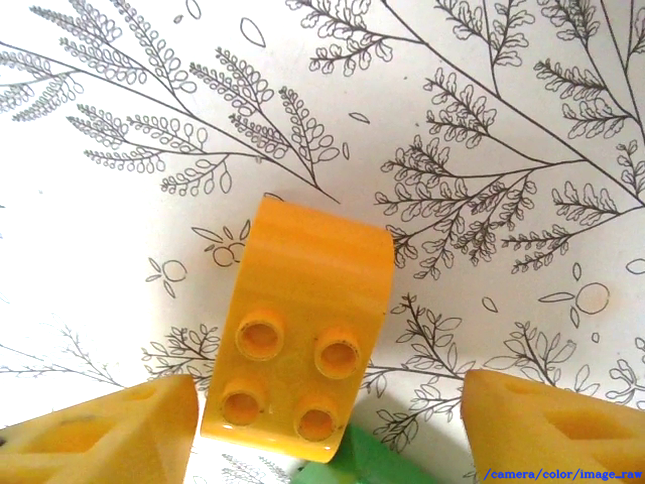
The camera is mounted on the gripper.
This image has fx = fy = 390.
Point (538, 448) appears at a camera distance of 6cm.
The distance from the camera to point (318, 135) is 9cm.
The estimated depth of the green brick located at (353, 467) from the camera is 9cm.
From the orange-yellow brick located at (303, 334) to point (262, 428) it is 3cm.
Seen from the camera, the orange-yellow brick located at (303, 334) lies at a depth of 8cm.
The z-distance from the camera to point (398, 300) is 10cm.
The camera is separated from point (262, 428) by 9cm.
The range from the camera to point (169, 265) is 10cm.
